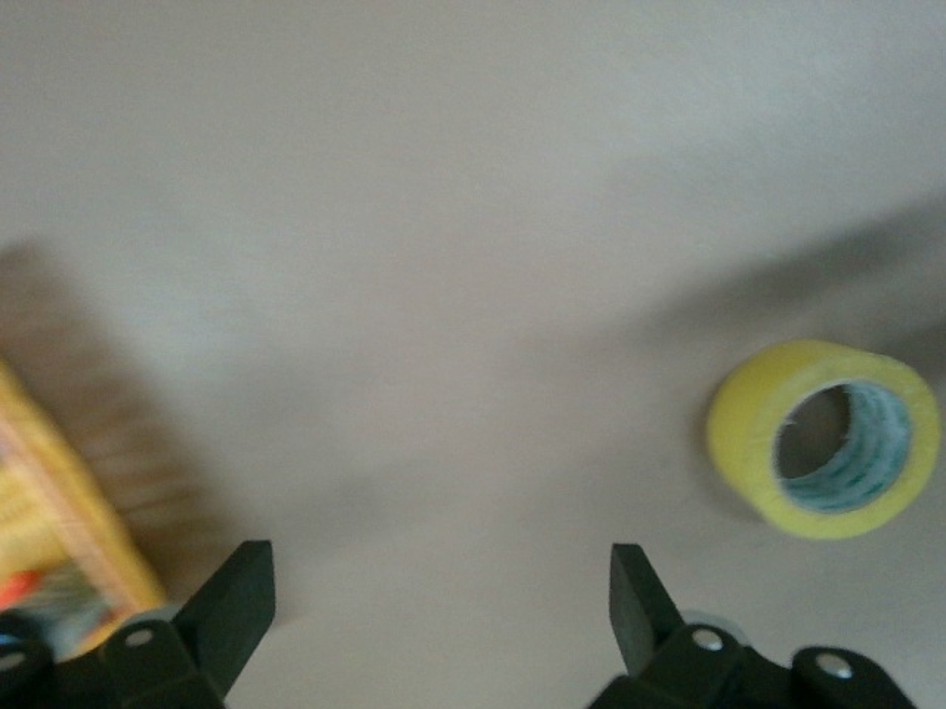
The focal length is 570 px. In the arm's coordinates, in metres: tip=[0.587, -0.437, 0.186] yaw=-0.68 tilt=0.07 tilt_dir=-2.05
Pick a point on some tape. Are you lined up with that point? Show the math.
Tape: at (878, 471)
Where the gripper would land: (456, 411)
Error right in the picture ≈ 0.245 m
Error up in the picture ≈ -0.032 m
Picture right, in the arm's axes = (cos(yaw), sin(yaw)) = (cos(-0.68), sin(-0.68)) = (0.778, -0.629)
Picture up, in the arm's axes = (-sin(yaw), cos(yaw)) = (0.629, 0.778)
Move = error right × picture right + error up × picture up = 0.245 × (0.778, -0.629) + (-0.032) × (0.629, 0.778) = (0.170, -0.179) m
Target = tip + move = (0.587, -0.437) + (0.170, -0.179) = (0.757, -0.616) m
Length of the move = √(0.170² + (-0.179)²) = 0.247 m
Lined up (within 0.02 m)? 0.247 ≥ 0.02, so no
